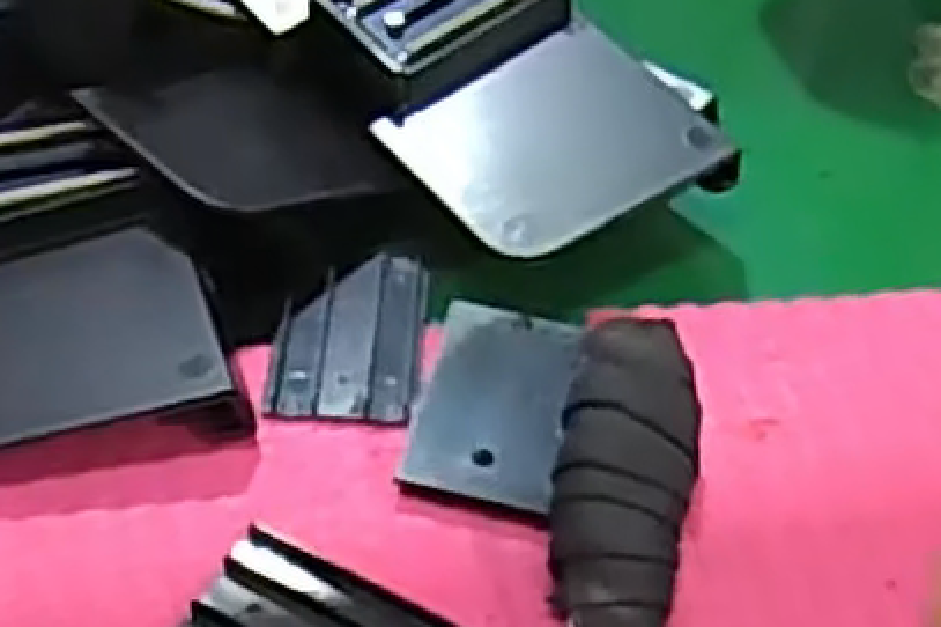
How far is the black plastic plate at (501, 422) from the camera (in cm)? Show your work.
Opposite edges: (514, 311), (471, 500)
Real size ≈ 4.4 cm
Size in pixels = √((514 − 471)² + (500 − 311)²) = 194 px
Focal length ≈ 1620 px
Distance from the camera = focal length × real size / size in pixels = 1620 × 4.4 / 194 = 36.7 cm
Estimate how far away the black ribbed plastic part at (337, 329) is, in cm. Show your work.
Opposite edges: (381, 253), (381, 425)
Real size ≈ 4.1 cm
Size in pixels = 425 − 253 = 172 px
Distance from the camera = focal length × real size / size in pixels = 1620 × 4.1 / 172 = 38.6 cm
